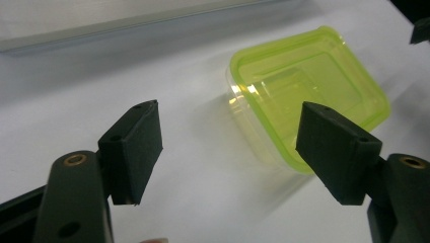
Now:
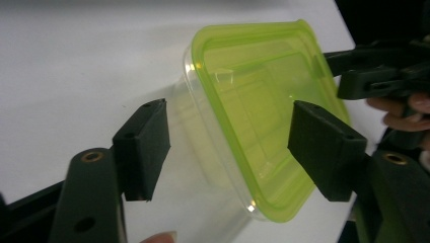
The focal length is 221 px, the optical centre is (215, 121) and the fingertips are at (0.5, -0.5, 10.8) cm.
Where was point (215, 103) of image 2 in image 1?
[253, 104]
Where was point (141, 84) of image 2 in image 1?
[203, 96]
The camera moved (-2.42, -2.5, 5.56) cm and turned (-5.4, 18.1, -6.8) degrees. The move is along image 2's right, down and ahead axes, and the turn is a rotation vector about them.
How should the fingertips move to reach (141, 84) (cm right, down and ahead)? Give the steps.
Match in image 1: (203, 96)
Lens distortion: small
Corrected for the turn = (203, 96) rotated by (5.4, -18.1, 6.8) degrees = (133, 66)
Disparity in y = 66 - 84 = -18 px
Pixels from centre = 66 - 121 = -55 px
Depth = (focal length * move down - pixels from centre * move ahead) / disparity = (221 * (-2.5) - (-55) * 5.56) / (-18) = (-552.5 - (-305.8)) / (-18) = -246.7 / (-18) = 13.7 cm
Right of the camera = (x - centre x) * depth / focal length = (141 - 215) * 13.7 / 221 = -4.6 cm
Down from the camera = (y - centre y) * depth / focal length = (84 - 121) * 13.7 / 221 = -2.3 cm
Offset = (right, down, depth) - fingertips = (-4.6, -2.3, 13.7) - (0.5, -0.5, 10.8) = (-5.1, -1.8, 2.9) cm
Would closing now pinch that exact spot? no
